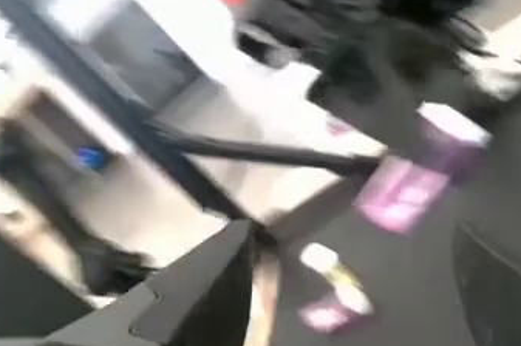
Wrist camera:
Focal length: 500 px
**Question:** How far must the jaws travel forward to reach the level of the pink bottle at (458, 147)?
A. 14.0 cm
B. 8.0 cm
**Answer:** A

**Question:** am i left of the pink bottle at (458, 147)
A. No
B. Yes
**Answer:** B

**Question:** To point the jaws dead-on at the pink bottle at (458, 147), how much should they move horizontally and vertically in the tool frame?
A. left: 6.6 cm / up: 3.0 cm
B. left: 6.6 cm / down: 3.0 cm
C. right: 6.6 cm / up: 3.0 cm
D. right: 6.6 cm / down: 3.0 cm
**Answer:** D

